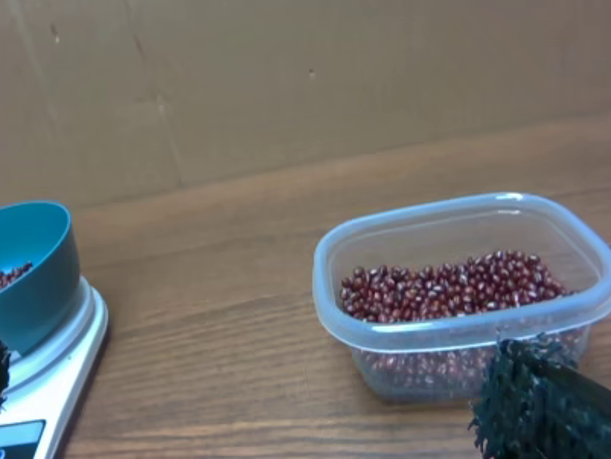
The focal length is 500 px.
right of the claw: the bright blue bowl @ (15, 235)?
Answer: no
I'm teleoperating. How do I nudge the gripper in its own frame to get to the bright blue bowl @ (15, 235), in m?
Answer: left: 0.214, down: 0.158 and forward: 0.312
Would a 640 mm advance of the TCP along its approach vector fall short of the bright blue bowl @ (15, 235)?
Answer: no
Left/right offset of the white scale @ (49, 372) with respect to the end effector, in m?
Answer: left: 0.145
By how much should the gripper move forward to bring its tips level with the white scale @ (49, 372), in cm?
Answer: 19.0
